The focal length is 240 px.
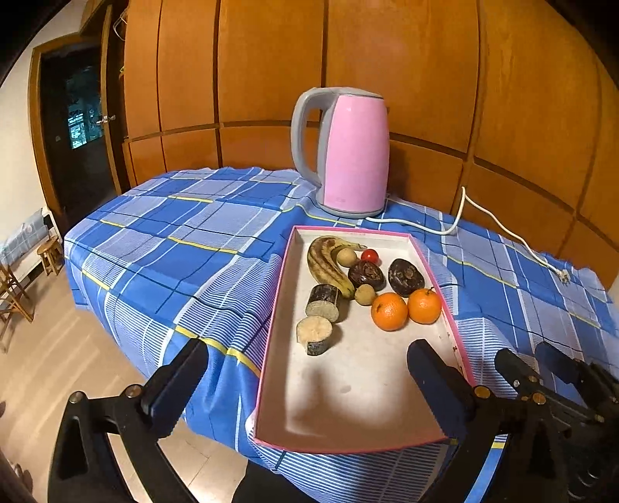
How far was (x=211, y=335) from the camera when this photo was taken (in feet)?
0.723

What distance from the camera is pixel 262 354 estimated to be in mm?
207

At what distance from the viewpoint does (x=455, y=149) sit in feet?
1.375

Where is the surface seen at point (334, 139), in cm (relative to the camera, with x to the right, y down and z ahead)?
(4.4, -22.0, 35.7)

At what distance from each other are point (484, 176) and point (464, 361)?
0.481m

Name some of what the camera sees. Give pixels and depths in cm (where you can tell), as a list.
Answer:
- floor (50,372)
- cherry tomato (370,255): 31.0 cm
- pink electric kettle (354,155): 36.4 cm
- spotted banana (327,265): 28.1 cm
- shallow pink-rimmed tray (277,310): 23.7 cm

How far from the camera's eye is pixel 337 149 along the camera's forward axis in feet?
1.198

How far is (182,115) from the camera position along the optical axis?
2.191 feet

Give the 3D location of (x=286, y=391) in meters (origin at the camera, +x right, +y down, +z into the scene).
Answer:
(-0.018, 0.105, 0.186)

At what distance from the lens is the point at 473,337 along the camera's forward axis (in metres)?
0.218

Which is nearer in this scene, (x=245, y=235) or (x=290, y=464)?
(x=290, y=464)

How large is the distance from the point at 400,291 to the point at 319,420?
0.175 m

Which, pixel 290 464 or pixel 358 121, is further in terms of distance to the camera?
pixel 358 121

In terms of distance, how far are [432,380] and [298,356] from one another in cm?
15.7

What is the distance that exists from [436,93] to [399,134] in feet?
0.482

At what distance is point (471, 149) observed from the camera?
0.403 metres

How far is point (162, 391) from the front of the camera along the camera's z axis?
64 millimetres

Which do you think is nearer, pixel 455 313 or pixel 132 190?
pixel 455 313
